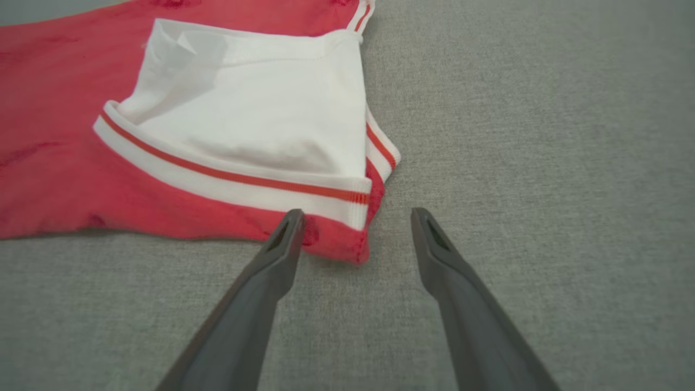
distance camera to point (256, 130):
12.1 cm
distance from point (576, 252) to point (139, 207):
19.1 cm
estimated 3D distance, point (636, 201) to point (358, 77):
14.1 cm
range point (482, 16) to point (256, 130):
19.0 cm
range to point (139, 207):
12.1 cm
